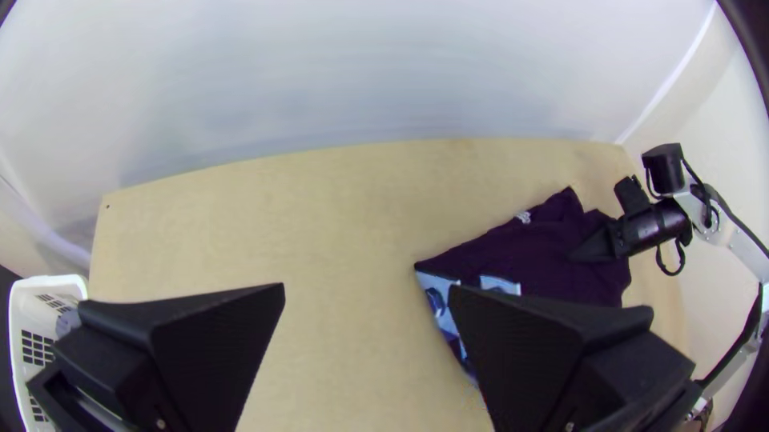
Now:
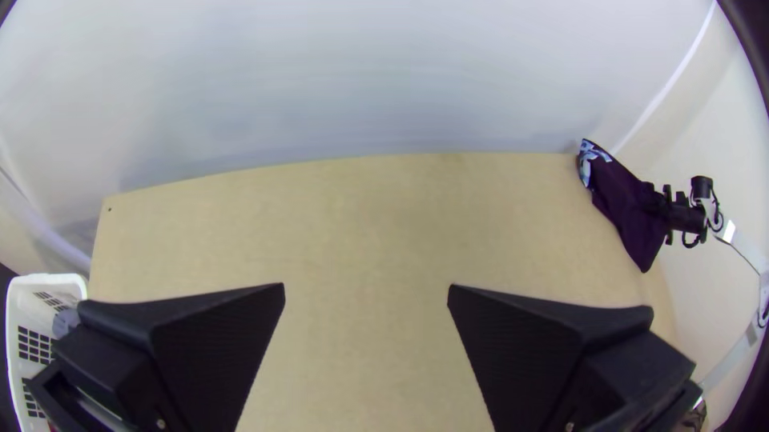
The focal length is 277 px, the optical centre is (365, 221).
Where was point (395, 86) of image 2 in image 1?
[400, 70]
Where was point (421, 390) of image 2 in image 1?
[435, 386]
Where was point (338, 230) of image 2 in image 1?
[345, 220]
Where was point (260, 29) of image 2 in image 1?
[258, 13]
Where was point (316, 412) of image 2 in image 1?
[326, 412]
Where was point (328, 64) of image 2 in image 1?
[330, 48]
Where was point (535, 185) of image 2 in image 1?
[546, 171]
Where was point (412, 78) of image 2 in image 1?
[418, 62]
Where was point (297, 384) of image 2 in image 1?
[306, 384]
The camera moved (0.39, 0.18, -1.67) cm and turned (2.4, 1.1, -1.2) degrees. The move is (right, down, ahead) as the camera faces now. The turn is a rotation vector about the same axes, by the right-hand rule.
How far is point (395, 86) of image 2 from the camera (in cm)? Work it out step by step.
In image 1: (400, 70)
Lens distortion: too large to triangulate
Depth by eye ≈ 39.3 cm
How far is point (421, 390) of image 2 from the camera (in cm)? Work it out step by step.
In image 1: (435, 386)
Lens distortion: too large to triangulate
Depth by eye ≈ 26.3 cm
